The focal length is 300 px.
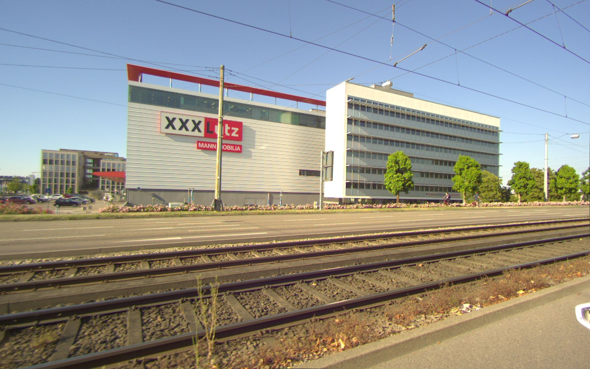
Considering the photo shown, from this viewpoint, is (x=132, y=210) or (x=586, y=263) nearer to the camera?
(x=586, y=263)

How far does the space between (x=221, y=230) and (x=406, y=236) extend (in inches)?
273

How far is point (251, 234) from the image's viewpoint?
9.68 meters

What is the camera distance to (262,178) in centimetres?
7587

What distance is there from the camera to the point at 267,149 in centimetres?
7642

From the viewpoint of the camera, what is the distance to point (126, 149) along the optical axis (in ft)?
203

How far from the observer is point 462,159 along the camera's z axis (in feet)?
142

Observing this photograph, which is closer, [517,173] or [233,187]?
[517,173]

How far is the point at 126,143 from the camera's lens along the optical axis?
61.9 metres

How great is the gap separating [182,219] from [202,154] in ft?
181

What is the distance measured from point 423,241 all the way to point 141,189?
2566 inches

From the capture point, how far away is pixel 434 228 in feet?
39.9

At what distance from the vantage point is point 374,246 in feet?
27.9

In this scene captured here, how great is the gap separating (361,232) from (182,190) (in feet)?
205

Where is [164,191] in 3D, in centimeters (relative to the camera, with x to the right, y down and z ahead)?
(-2863, 89, 6547)

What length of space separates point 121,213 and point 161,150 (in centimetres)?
4888

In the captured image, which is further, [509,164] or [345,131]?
[345,131]

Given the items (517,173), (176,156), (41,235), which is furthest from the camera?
(176,156)

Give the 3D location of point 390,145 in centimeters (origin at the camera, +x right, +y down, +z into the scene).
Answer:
(2258, -967, 7326)

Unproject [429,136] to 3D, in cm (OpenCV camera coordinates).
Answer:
(3472, -1273, 7957)

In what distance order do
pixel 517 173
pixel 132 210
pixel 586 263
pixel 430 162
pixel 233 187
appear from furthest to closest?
pixel 430 162, pixel 233 187, pixel 517 173, pixel 132 210, pixel 586 263

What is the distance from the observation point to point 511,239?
10155mm

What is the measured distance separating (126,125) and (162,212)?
1956 inches
